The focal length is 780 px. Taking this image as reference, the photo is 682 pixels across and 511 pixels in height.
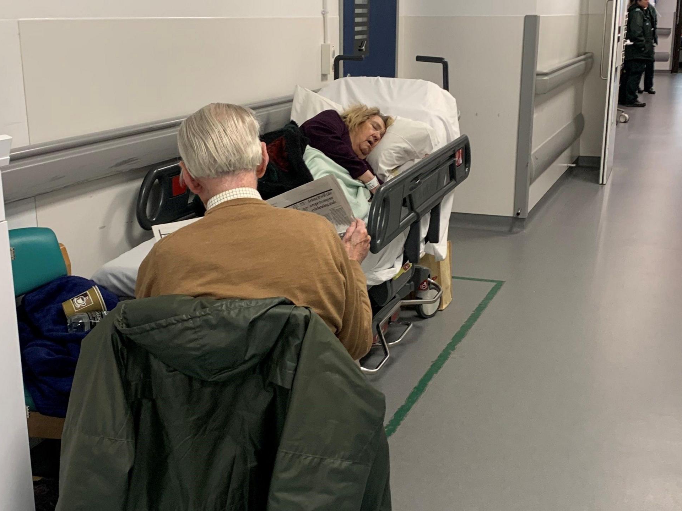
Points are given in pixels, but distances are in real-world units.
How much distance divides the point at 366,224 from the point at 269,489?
143 cm

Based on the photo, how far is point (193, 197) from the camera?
3044mm

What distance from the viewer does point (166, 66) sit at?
114 inches

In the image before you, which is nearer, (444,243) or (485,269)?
(444,243)

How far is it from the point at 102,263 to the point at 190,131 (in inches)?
47.4

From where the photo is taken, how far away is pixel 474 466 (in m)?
2.48

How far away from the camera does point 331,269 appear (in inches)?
62.9

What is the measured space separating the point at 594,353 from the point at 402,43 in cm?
260

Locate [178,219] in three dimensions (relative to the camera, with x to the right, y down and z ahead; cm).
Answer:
(-62, -14, 300)

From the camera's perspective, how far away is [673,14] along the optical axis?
1608 cm

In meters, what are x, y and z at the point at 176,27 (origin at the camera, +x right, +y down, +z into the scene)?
(-0.61, -0.85, 2.91)

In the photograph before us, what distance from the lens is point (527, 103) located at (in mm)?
4923

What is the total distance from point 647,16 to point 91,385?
11652 millimetres

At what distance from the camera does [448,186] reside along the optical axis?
321 centimetres

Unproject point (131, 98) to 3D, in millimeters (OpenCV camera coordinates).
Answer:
(-737, -554, 2754)

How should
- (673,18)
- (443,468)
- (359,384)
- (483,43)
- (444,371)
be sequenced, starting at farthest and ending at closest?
(673,18) → (483,43) → (444,371) → (443,468) → (359,384)

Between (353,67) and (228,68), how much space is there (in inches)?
59.5

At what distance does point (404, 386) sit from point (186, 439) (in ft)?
5.51

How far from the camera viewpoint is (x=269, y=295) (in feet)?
4.98

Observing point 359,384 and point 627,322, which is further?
point 627,322

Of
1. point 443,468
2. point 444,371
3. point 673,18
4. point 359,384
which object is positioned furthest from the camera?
point 673,18

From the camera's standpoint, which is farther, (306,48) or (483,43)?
(483,43)

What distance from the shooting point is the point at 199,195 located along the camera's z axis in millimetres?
1776
